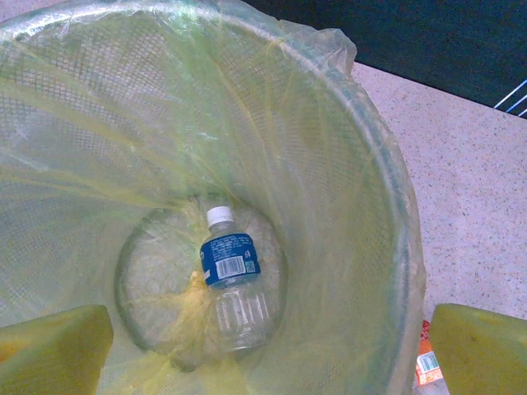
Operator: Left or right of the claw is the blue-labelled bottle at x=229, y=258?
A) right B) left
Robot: B
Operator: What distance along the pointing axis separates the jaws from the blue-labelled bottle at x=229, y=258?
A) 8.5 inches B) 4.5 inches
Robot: A
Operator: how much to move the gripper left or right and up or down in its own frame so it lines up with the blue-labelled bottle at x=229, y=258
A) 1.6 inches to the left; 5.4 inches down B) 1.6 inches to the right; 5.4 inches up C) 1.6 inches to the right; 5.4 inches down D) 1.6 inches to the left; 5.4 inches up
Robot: A
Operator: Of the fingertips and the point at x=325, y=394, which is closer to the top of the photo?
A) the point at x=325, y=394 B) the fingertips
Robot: B
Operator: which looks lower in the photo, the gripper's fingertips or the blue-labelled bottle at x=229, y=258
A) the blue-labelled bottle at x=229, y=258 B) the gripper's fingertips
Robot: B
